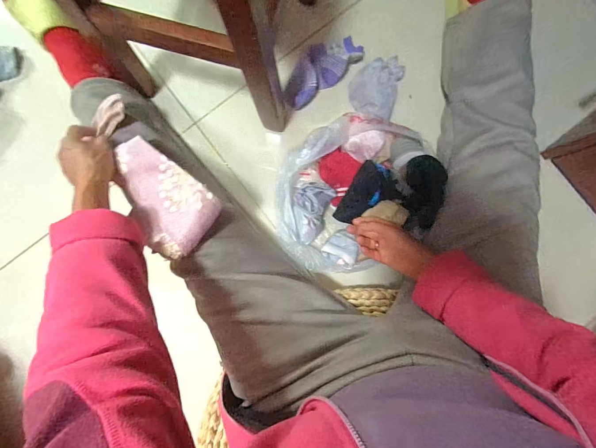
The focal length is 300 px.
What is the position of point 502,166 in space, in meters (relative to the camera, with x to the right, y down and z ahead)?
(0.328, -0.093, 0.487)

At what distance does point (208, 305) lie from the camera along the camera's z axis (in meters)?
0.466

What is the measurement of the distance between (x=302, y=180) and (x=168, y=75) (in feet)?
1.181

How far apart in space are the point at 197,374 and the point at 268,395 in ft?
0.843

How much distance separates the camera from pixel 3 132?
2.076ft

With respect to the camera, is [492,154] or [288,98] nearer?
[492,154]

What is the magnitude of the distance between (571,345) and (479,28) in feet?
1.768

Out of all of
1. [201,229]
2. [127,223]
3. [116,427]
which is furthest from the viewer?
[201,229]

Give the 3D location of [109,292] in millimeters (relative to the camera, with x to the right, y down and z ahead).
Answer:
(-187, 68, 301)

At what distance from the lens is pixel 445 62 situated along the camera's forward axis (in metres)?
0.611

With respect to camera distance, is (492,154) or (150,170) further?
(492,154)

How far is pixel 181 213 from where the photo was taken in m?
0.426

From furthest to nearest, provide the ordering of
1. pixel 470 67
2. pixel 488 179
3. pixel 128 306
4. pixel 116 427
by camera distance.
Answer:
pixel 470 67
pixel 488 179
pixel 128 306
pixel 116 427

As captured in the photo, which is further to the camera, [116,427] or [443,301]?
[443,301]

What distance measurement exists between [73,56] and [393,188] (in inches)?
23.53

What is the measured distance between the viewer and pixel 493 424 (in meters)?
0.232

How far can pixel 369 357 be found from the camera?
40.0 centimetres

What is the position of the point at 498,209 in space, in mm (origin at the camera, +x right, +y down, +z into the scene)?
(321, -23, 484)

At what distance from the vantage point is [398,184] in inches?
22.69

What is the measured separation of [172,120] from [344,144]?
35.3 centimetres

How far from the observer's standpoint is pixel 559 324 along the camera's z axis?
353mm

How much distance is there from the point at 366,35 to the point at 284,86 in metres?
0.216

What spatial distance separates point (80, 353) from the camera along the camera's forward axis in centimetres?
24.5
